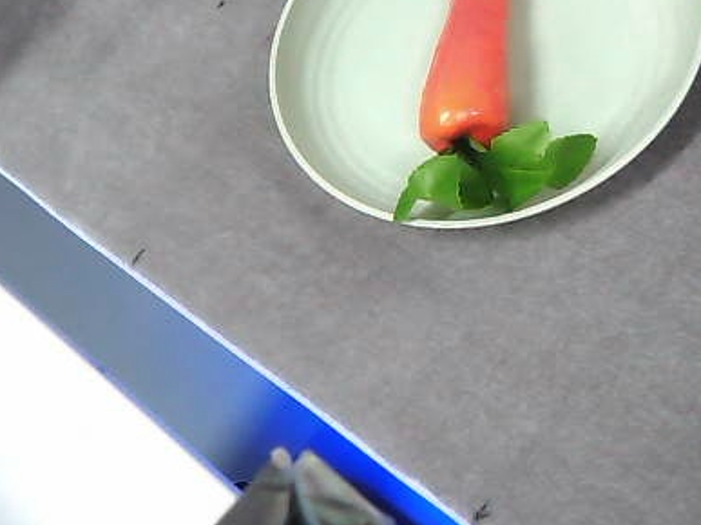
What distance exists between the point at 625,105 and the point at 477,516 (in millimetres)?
193

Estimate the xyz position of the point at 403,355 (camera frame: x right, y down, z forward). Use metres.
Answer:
(0.024, 0.042, 0.367)

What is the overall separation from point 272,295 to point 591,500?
0.558 ft

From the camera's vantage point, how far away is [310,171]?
39.5 centimetres

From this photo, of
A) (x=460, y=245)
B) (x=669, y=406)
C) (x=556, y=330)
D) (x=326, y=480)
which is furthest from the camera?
(x=460, y=245)

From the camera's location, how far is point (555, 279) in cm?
36.2

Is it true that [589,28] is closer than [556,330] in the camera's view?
No

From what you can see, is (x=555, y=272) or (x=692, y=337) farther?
(x=555, y=272)

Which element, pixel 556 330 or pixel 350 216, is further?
pixel 350 216

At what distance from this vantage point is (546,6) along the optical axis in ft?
1.362

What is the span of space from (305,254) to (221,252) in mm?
45

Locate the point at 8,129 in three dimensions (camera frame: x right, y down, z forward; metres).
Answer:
(-0.205, -0.080, 0.486)

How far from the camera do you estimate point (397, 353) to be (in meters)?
0.368

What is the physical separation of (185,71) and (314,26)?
7.8cm

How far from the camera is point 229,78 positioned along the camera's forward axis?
45.6 cm

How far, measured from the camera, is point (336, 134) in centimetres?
42.2

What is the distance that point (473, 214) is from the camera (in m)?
0.374

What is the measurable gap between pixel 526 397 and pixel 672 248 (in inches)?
3.43

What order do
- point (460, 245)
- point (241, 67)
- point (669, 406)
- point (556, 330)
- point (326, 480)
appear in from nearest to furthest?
1. point (326, 480)
2. point (669, 406)
3. point (556, 330)
4. point (460, 245)
5. point (241, 67)

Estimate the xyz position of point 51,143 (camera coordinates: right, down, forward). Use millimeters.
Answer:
(-174, -69, 473)

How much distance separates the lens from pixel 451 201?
354 millimetres

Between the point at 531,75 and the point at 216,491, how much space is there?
0.246 m

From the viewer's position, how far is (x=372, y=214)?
1.236ft
